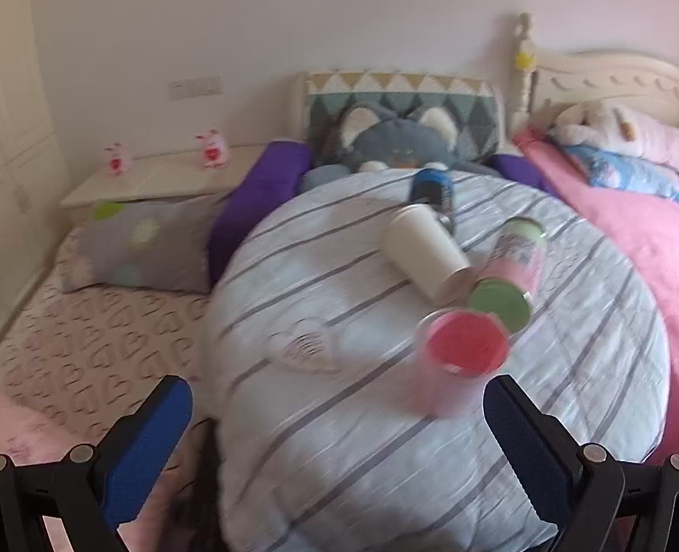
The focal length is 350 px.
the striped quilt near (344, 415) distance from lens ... 263 mm
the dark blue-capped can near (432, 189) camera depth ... 425 mm
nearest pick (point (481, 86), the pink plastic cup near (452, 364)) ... the pink plastic cup near (452, 364)
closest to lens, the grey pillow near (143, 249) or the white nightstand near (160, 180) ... the grey pillow
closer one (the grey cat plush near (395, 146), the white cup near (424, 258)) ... the white cup
